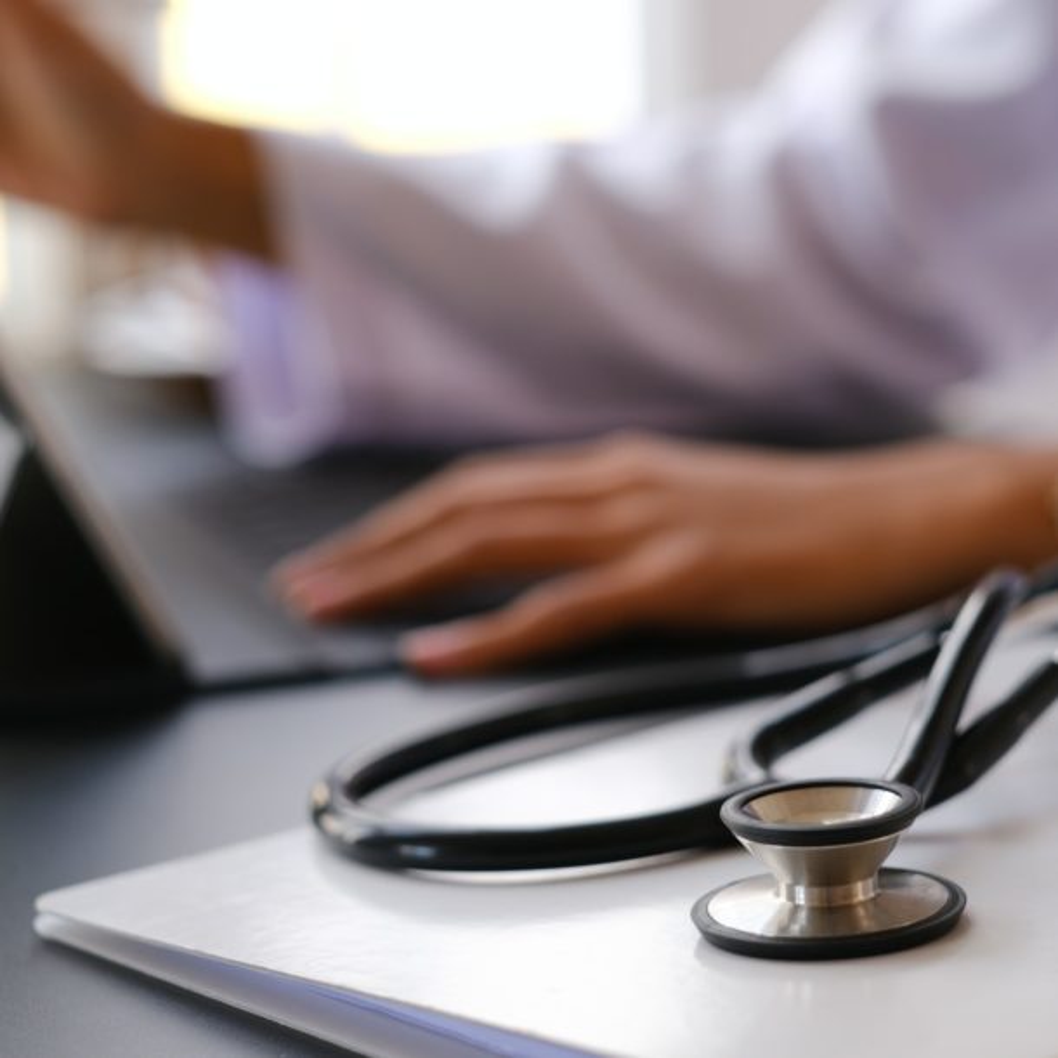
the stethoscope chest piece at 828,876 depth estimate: 41.8 centimetres
